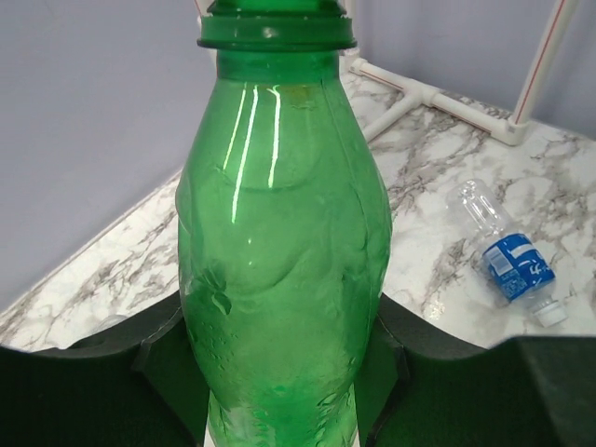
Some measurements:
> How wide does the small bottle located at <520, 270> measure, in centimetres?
6.1 cm
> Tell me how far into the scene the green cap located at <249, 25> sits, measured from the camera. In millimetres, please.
61 mm
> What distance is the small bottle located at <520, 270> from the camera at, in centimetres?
44.8 cm
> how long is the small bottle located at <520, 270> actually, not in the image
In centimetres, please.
20.8 cm
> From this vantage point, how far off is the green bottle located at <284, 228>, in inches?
2.8 in
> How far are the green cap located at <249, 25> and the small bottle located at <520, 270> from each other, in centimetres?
48.5 cm
